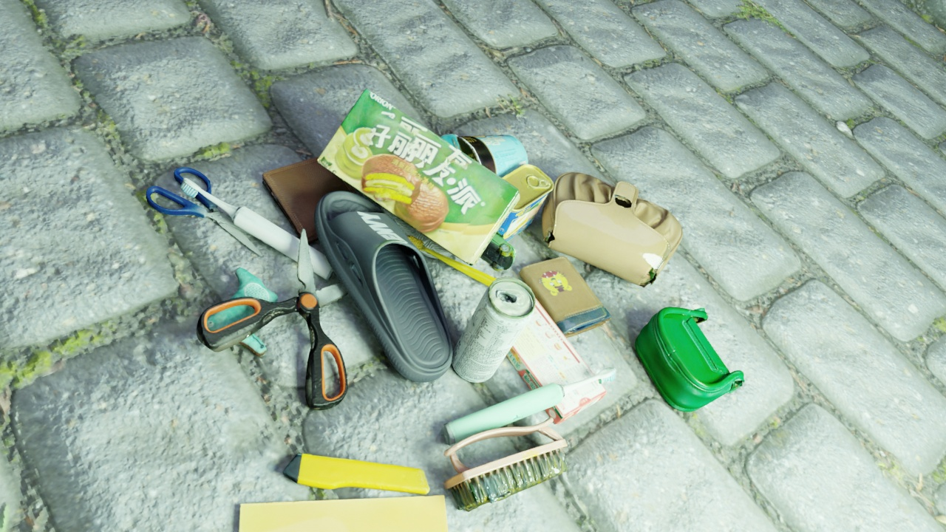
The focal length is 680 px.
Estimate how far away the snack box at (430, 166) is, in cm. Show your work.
Opposite edges: (340, 124), (498, 229)
Physical span parallel to the image plane ≈ 24.3 cm
Span in the image = sqrt((498 - 340)^2 + (229 - 124)^2) = 190 px
Depth = focal length * physical span / span in the image = 680 * 24.3 / 190 = 87.0 cm
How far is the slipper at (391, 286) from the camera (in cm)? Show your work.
Opposite edges: (332, 191), (445, 373)
Physical span parallel to the image plane ≈ 25.7 cm
Span in the image = sqrt((445 - 332)^2 + (373 - 191)^2) = 214 px
Depth = focal length * physical span / span in the image = 680 * 25.7 / 214 = 81.7 cm
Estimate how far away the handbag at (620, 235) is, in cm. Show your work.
Opposite edges: (547, 197), (674, 251)
Physical span parallel to the image plane ≈ 20.2 cm
Span in the image = sqrt((674 - 547)^2 + (251 - 197)^2) = 138 px
Depth = focal length * physical span / span in the image = 680 * 20.2 / 138 = 99.5 cm
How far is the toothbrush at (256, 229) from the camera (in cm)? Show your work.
Opposite edges: (183, 182), (331, 270)
Physical span parallel to the image plane ≈ 21.6 cm
Span in the image = sqrt((331 - 183)^2 + (270 - 182)^2) = 172 px
Depth = focal length * physical span / span in the image = 680 * 21.6 / 172 = 85.4 cm
